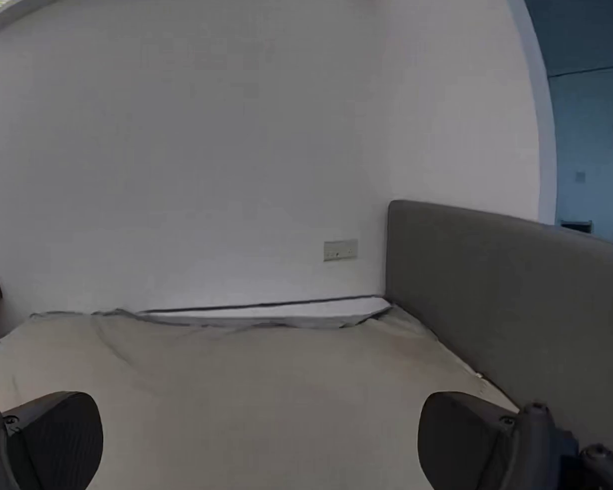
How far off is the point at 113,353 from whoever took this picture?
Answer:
The camera is 85.6 cm from the point at 113,353.
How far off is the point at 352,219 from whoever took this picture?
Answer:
The camera is 139.2 cm from the point at 352,219.
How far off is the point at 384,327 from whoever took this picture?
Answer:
The camera is 114.6 cm from the point at 384,327.
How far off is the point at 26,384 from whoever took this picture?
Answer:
The camera is 56.0 cm from the point at 26,384.
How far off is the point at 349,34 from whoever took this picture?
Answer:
The camera is 118.2 cm from the point at 349,34.
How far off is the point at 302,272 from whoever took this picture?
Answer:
The camera is 139.7 cm from the point at 302,272.
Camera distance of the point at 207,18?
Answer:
103.3 cm from the camera.
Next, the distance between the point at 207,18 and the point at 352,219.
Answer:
Around 122.1 cm, point to point.
